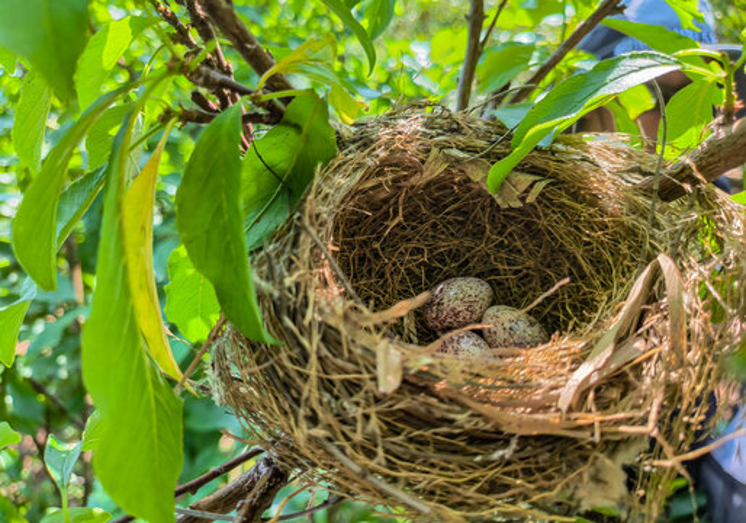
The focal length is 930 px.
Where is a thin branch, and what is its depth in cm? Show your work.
Location: (211, 116)
Endpoints: (179, 115), (279, 119)
Size in pixels = √((279 − 179)² + (119 − 115)²) = 100 px
True size ≈ 3.6 cm
Depth = focal length × true size / size in pixels = 930 × 3.6 / 100 = 33.5 cm
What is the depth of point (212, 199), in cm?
30.7
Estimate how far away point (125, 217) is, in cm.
30.1
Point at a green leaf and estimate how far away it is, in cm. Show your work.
Location: (142, 260)
Endpoints: (163, 371), (166, 130)
Size in pixels = √((166 − 163)² + (371 − 130)²) = 241 px
True size ≈ 8.0 cm
Depth = focal length × true size / size in pixels = 930 × 8.0 / 241 = 30.9 cm
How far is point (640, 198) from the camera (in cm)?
40.2
